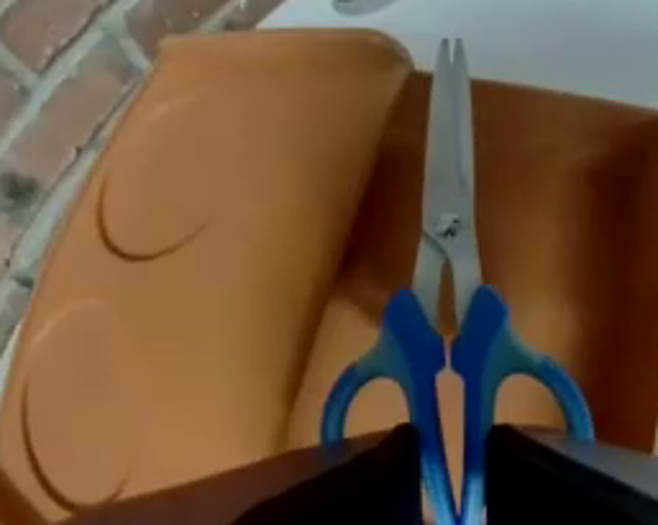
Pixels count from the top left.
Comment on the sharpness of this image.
Soft and slightly blurry.

What's the distance from my viewpoint to the open orange container at (590, 226)? (in cm)
About 15.1 centimetres

Camera-to-pixel (152, 234) range? (in cm)
About 16.6 centimetres

Say which is more distant from the camera: pixel (459, 247) or pixel (549, 323).
Pixel (549, 323)

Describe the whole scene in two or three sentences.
A pair of scissors with blue handles is held between two dark gripper fingers at the bottom of the view. Behind it is an orange-brown, open container-like object with curved raised marks on its side. A brick-patterned surface shows at the upper left, and a pale surface is visible along the top.

Find the distance between the scissors at (446, 257) and the camera. (in cm)
About 10.2 centimetres

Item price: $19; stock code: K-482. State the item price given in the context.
$19

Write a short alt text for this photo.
Blue-handled scissors in a gripper above an orange-brown container.

